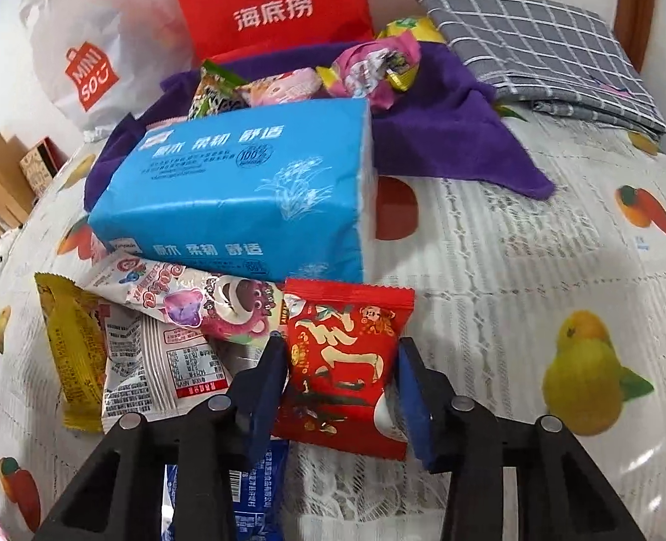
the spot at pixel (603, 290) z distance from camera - 12.2 cm
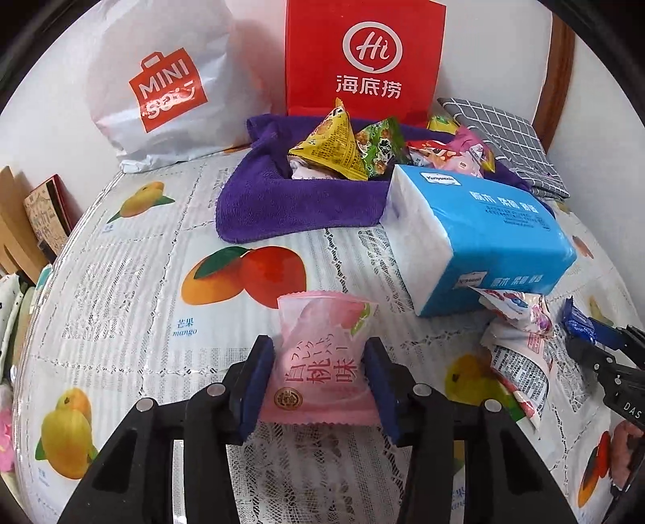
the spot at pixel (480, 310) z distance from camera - 14.3 cm
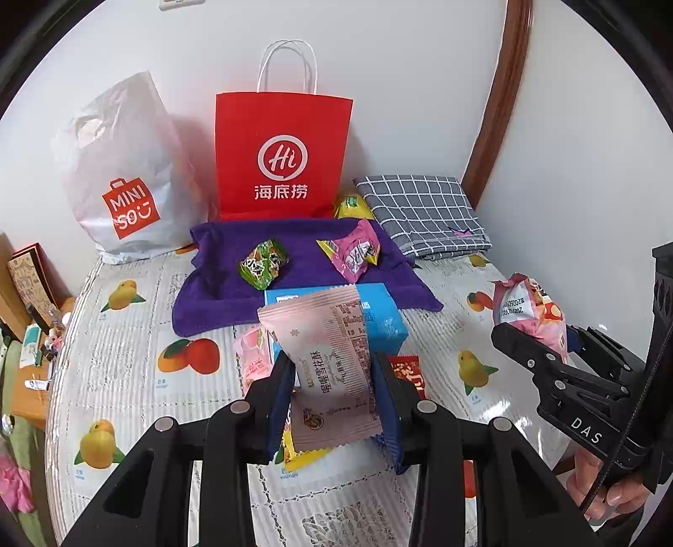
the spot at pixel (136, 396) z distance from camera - 21.7 cm
